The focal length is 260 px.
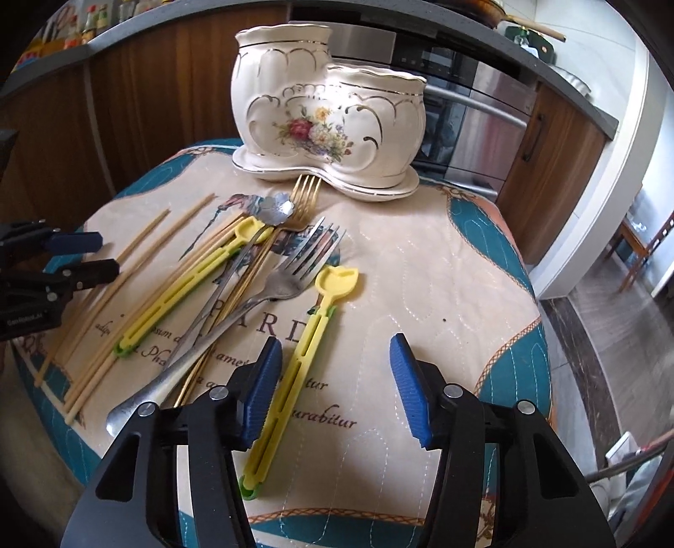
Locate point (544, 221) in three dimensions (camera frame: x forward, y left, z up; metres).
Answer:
(0.706, -0.755, 0.207)

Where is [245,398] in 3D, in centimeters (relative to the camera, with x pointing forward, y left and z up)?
(7.1, 2.8, -3.7)

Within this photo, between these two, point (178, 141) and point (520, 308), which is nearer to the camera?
point (520, 308)

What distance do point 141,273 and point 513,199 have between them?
86.8 cm

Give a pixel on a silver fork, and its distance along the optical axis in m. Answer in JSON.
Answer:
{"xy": [290, 278], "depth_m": 0.159}

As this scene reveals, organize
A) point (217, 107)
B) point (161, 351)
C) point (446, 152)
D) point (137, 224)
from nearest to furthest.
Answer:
point (161, 351)
point (137, 224)
point (217, 107)
point (446, 152)

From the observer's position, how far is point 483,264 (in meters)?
0.187

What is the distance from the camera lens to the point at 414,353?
0.132 m

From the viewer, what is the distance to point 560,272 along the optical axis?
0.764 meters

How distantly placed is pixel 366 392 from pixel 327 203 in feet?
0.524

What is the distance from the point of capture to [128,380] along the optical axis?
0.325 ft

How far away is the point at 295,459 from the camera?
0.300 ft

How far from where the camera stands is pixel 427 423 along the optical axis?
6.6 centimetres

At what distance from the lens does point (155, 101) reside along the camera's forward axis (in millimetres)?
345

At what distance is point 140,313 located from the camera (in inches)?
4.90

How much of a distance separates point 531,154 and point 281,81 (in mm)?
701

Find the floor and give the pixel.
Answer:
(611,317)

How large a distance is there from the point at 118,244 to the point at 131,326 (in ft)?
0.339

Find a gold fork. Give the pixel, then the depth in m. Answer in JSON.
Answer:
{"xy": [306, 197], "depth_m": 0.212}

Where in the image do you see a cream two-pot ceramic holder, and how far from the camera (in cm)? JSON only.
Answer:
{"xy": [323, 113], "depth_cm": 16.7}

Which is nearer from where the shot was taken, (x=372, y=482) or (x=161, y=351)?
(x=372, y=482)
